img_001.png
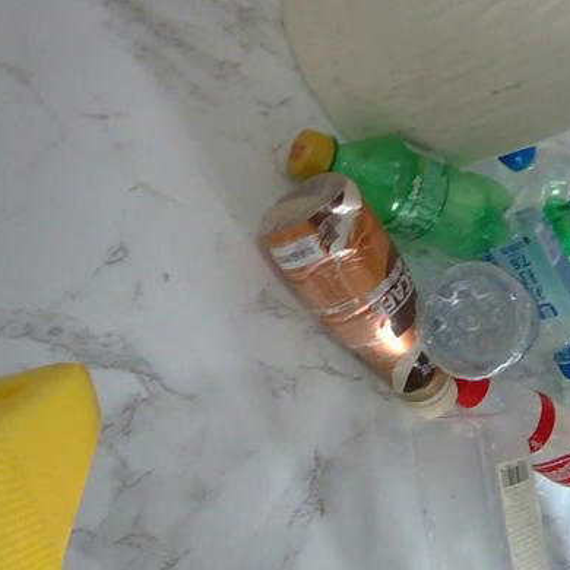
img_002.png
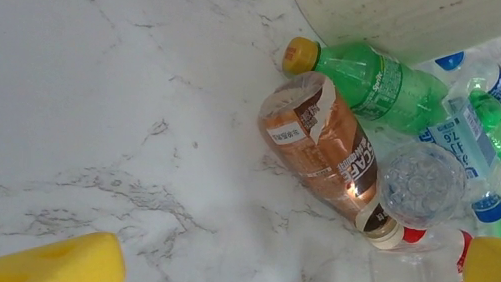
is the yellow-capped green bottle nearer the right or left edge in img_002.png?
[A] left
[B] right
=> B
